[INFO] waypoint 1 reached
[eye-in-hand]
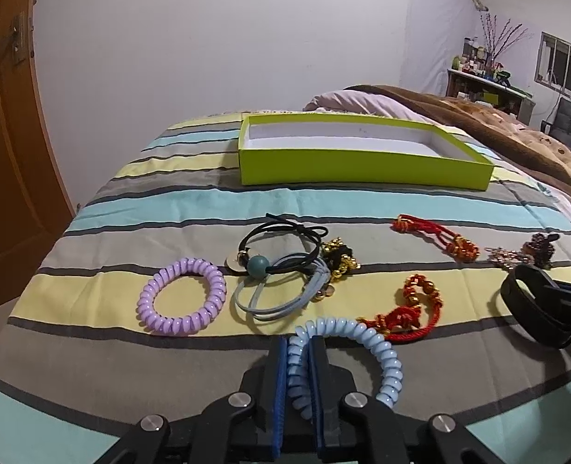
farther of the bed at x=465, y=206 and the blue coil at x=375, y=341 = bed
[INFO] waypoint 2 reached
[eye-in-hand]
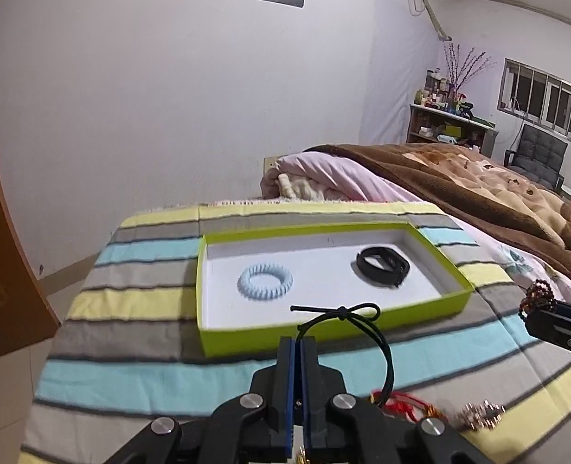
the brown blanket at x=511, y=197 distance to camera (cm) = 70
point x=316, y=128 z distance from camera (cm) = 166
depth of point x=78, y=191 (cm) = 96
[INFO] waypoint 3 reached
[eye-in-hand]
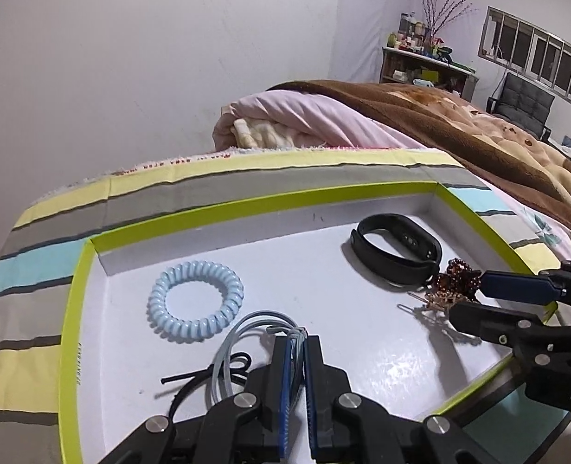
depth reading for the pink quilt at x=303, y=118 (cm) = 52
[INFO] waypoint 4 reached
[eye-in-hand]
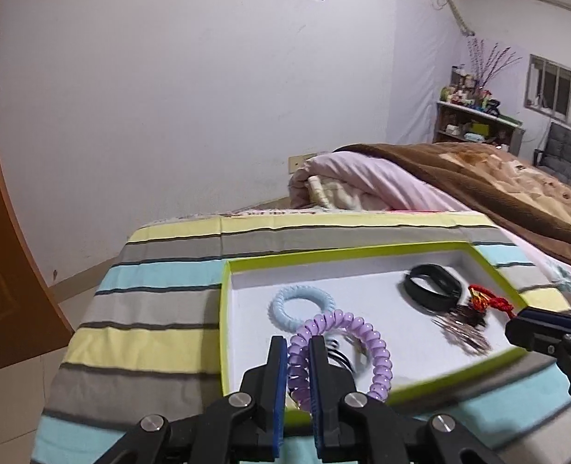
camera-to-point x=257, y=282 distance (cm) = 27
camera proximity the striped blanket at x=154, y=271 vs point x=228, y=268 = point x=228, y=268
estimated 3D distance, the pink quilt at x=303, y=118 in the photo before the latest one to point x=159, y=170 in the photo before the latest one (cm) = 33
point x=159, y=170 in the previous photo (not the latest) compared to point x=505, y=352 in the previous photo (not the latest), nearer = point x=505, y=352 in the previous photo (not the latest)
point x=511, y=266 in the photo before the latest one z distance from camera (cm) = 16
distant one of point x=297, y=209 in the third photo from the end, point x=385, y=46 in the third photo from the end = point x=385, y=46 in the third photo from the end
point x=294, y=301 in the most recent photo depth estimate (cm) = 26
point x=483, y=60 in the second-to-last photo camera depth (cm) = 165
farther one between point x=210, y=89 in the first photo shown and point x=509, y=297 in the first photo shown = point x=210, y=89 in the first photo shown
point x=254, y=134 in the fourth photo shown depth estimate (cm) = 128
